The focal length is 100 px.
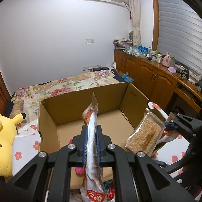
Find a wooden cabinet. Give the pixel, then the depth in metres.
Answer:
(152, 77), 1.299 metres

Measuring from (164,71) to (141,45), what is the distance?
0.950m

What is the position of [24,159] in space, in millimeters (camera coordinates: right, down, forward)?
(-247, 194, 191)

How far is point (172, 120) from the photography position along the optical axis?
15.1 centimetres

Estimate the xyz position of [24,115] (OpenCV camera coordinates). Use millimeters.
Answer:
(-569, 107, 548)

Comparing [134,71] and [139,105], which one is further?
[134,71]

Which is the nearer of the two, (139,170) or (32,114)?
(139,170)

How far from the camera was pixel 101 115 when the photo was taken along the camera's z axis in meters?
0.367

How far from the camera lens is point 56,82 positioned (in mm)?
1090

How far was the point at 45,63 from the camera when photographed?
1.510m

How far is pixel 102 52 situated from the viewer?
1.908m

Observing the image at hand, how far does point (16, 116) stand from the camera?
463 mm

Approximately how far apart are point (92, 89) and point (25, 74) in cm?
188.6

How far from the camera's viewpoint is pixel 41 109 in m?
0.223

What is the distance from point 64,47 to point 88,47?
47.7 cm

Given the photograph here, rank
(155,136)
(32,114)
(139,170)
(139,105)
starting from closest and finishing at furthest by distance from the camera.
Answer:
(139,170)
(155,136)
(139,105)
(32,114)

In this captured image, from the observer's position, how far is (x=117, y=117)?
1.189 ft

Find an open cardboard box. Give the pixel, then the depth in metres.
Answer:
[77,107], 0.305 metres

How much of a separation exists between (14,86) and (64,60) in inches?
49.29
